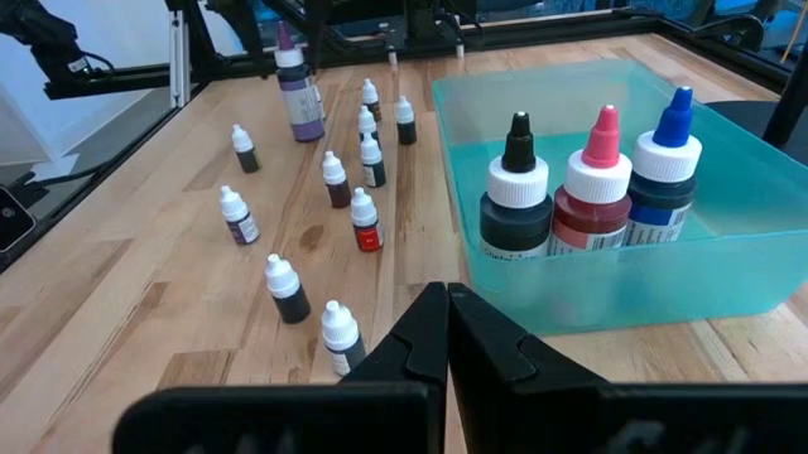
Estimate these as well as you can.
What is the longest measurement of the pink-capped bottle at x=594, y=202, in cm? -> 6.4 cm.
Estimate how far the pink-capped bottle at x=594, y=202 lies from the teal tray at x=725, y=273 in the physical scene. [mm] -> 85 mm.
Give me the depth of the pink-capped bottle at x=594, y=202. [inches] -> 7.1 in.
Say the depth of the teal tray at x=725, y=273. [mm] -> 202 mm.
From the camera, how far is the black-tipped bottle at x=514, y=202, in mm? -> 187 mm.
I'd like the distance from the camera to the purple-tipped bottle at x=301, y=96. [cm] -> 42.1 cm.
